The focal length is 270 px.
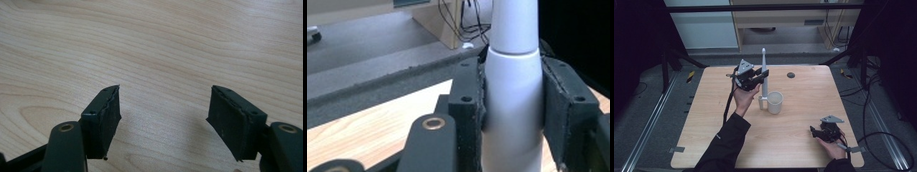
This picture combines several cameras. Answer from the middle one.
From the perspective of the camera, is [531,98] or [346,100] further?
[346,100]

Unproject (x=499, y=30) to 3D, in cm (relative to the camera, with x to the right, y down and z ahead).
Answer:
(1.4, -1.8, 8.8)

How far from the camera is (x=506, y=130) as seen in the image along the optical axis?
9.5 cm

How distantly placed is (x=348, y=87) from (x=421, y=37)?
64.2 cm

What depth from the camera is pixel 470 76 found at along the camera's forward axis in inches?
3.57

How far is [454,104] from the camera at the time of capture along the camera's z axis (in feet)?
0.25

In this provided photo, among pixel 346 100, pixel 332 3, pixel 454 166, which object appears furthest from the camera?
pixel 346 100

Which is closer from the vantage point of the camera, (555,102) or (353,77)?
(555,102)

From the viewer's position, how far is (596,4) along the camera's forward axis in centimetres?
78.9

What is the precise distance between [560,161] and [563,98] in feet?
0.06

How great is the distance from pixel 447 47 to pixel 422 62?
0.842 ft

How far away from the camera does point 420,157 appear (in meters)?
0.06

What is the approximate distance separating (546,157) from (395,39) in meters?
1.56

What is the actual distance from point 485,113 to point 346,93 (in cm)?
137.3

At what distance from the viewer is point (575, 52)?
90.9 centimetres

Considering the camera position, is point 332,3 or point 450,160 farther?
point 332,3

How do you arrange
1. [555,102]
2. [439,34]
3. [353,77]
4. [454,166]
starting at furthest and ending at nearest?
[439,34], [353,77], [555,102], [454,166]

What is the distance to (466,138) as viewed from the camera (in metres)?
0.08

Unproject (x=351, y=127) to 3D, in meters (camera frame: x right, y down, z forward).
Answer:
(-0.156, 0.060, 0.419)

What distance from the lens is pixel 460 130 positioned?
78 mm

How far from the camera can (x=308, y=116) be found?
1.23 m

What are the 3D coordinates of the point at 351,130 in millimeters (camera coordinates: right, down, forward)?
(-155, 63, 415)

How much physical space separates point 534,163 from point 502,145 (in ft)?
0.06
